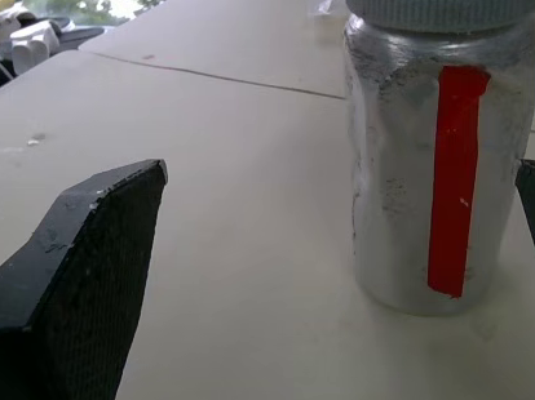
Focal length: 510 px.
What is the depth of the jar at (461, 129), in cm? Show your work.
Actual size ~ 3.9 cm
Endpoints: (351, 126), (529, 131)
Size in the image = sqrt((529 - 351)**2 + (131 - 126)**2) = 178 px
Distance from the camera = focal length * actual size / size in the image = 510 * 3.9 / 178 = 11.2 cm
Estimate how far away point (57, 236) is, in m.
0.07
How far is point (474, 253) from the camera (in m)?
0.13
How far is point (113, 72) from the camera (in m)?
0.31
